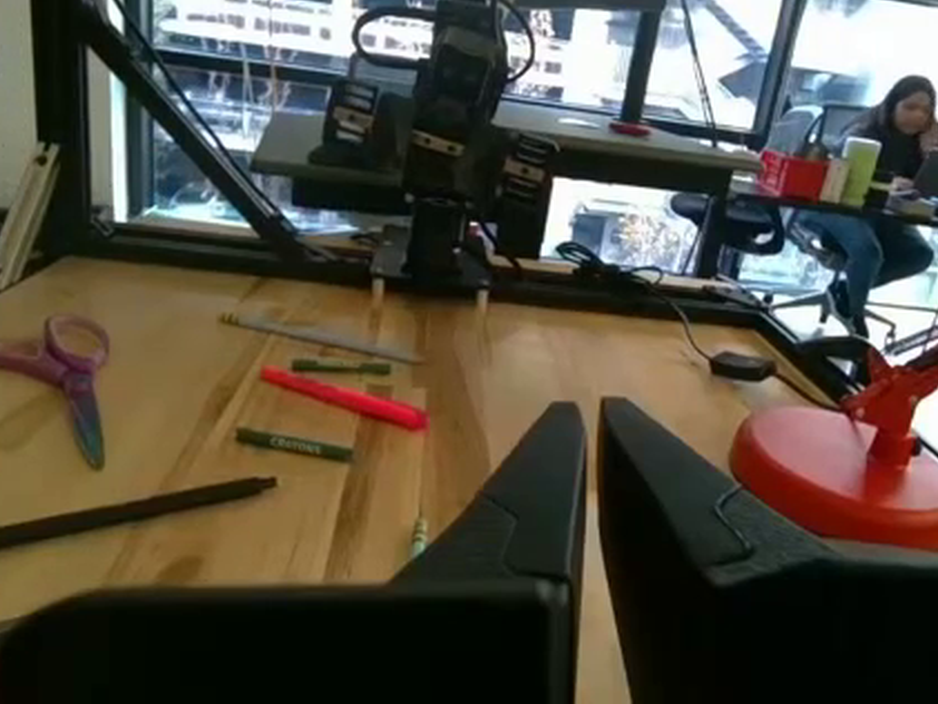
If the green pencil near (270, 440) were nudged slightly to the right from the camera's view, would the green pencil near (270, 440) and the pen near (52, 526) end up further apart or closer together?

further apart

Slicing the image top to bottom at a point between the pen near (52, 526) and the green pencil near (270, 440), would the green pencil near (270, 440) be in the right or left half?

right

